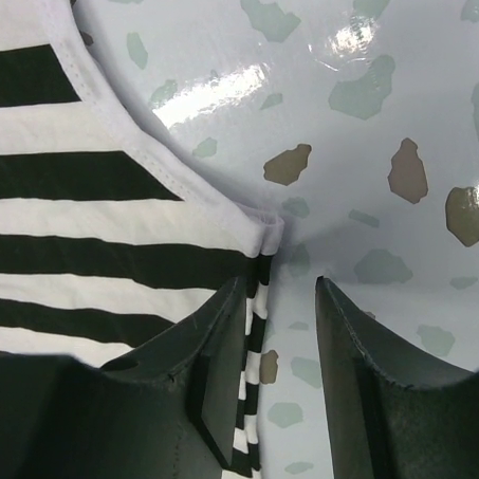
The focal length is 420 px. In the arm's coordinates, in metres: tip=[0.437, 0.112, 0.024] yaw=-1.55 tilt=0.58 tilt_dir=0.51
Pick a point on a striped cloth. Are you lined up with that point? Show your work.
Striped cloth: pixel (80, 240)
Going straight down, the gripper lands at: (289, 272)
Offset right in the image ≈ -0.095 m
Offset up in the image ≈ 0.003 m
Image right, in the arm's axes = (cos(yaw), sin(yaw)) = (cos(-1.55), sin(-1.55)) = (0.021, -1.000)
Image up, in the arm's axes = (-sin(yaw), cos(yaw)) = (1.000, 0.021)
Move = offset right × image right + offset up × image up = -0.095 × (0.021, -1.000) + 0.003 × (1.000, 0.021) = (0.001, 0.095) m
Goal = tip + move = (0.437, 0.112) + (0.001, 0.095) = (0.438, 0.207) m
Length of the move = √(0.001² + 0.095²) = 0.095 m
Lined up (within 0.02 m)? 0.095 ≥ 0.02, so no
